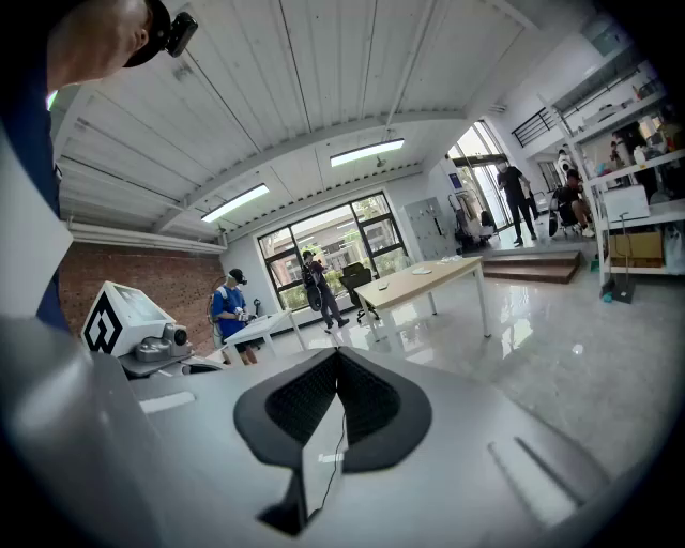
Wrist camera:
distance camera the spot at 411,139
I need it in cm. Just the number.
236.9
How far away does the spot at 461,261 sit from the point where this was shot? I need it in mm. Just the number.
1152
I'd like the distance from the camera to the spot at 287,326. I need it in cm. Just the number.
362.0
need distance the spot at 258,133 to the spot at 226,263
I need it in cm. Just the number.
330.1
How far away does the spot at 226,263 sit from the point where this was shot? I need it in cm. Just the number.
364.1
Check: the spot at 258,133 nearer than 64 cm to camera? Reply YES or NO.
NO
